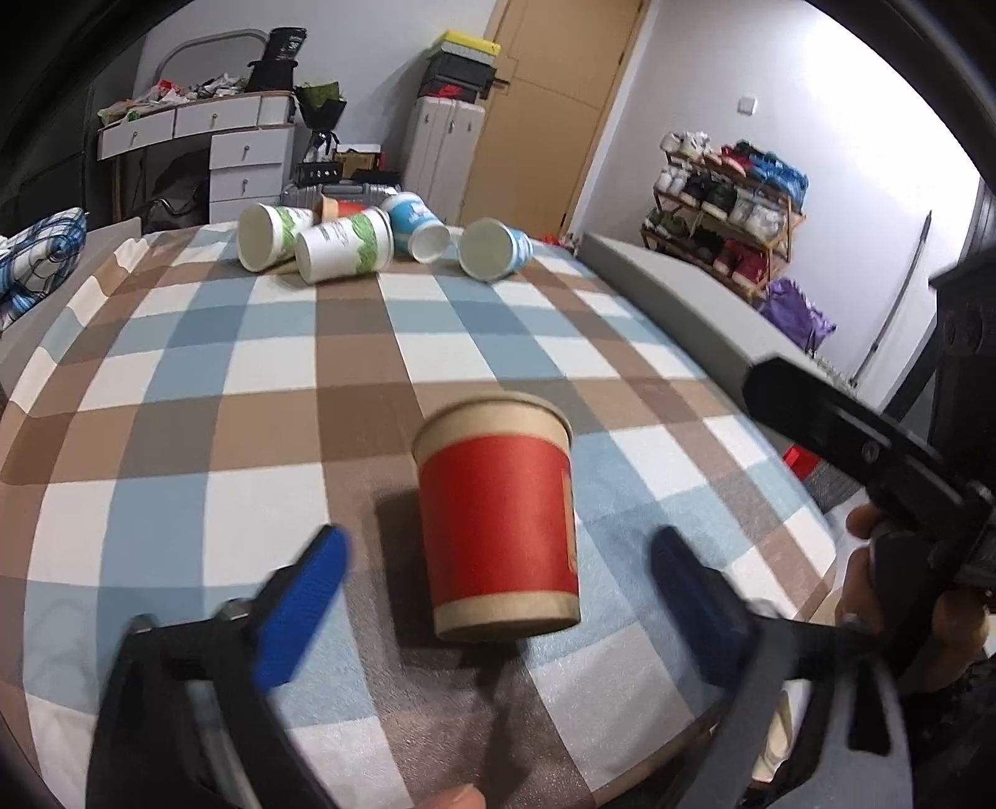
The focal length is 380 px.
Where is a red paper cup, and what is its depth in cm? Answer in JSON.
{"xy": [492, 459], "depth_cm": 13.4}
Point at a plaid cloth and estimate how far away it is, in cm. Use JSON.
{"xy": [202, 411], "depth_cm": 18.0}
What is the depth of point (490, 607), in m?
0.109
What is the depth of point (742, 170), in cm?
98.2
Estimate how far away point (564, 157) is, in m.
1.913
